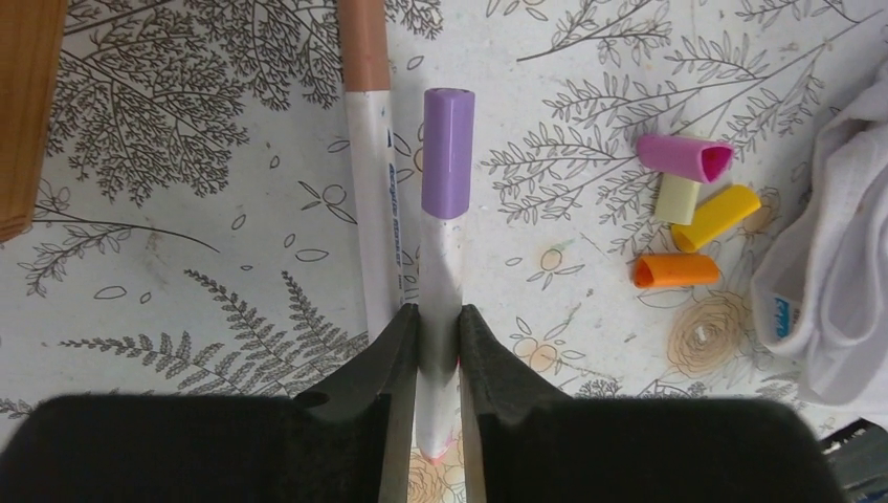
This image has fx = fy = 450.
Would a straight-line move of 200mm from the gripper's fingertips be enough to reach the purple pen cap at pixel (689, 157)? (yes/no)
yes
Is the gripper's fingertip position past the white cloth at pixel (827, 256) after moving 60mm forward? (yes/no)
yes
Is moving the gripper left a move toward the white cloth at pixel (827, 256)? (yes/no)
no
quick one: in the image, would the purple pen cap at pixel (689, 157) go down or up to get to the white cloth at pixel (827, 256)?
down
